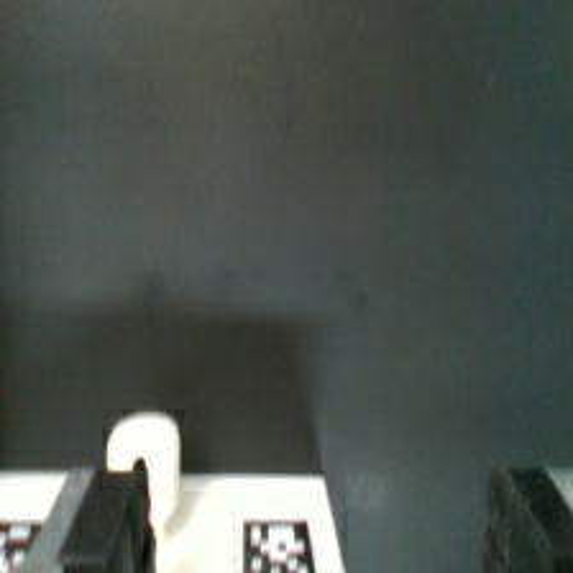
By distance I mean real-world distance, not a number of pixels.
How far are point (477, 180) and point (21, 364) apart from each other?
0.496 ft

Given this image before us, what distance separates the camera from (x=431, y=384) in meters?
0.144

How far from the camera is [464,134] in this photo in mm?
133

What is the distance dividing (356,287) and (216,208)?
49 mm

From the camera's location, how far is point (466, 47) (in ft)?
0.424

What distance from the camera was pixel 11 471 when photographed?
5.21 inches

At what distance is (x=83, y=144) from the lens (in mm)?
122

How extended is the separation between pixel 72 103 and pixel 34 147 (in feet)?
0.045

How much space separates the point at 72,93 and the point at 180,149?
3.2 centimetres

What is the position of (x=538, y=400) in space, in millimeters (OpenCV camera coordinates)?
(91, 24, 149)

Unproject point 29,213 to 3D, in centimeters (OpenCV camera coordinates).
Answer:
(-7.9, -1.2, 12.2)

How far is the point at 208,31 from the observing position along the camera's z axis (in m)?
0.121

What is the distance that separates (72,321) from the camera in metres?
0.128

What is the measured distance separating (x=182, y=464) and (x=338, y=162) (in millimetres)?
77

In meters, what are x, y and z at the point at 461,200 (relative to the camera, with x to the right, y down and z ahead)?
(0.057, -0.015, 0.136)

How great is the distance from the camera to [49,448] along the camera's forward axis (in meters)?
0.133

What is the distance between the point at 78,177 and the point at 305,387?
0.081 m

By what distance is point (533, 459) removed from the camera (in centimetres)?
15.2
